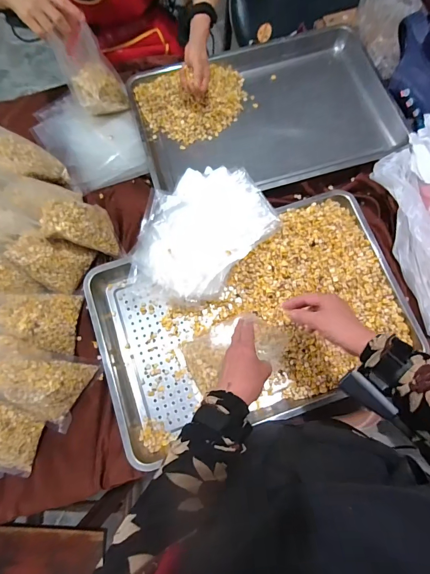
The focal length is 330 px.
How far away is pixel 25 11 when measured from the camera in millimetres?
619

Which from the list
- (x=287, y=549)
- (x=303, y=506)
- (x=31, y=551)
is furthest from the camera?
(x=31, y=551)

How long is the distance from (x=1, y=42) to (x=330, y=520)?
2.536 metres

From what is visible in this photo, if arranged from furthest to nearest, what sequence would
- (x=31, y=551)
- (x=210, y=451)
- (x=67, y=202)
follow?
(x=31, y=551) > (x=67, y=202) > (x=210, y=451)

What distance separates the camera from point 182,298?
2.100 ft

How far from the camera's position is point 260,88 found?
2.755ft

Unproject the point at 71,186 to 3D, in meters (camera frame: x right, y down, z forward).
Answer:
(-0.340, -0.236, 0.773)

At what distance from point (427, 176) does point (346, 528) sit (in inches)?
29.63

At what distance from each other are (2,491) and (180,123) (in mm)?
856

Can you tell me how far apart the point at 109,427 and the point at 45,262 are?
339 millimetres

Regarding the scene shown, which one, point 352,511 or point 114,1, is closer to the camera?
point 352,511

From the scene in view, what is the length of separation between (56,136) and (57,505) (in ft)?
2.672

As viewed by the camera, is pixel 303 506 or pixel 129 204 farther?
pixel 129 204

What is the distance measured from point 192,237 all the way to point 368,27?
0.755m

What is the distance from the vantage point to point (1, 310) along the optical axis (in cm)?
60.9

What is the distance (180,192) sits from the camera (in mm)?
680

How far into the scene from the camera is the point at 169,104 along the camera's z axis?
0.800 meters

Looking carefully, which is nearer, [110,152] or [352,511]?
[352,511]

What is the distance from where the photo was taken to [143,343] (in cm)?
66.9

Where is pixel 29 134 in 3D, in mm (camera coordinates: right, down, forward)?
(-471, -388, 833)

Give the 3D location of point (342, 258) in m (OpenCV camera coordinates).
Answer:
(0.264, -0.058, 0.676)

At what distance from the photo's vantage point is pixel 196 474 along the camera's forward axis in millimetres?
329

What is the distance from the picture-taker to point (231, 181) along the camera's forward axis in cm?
68.2
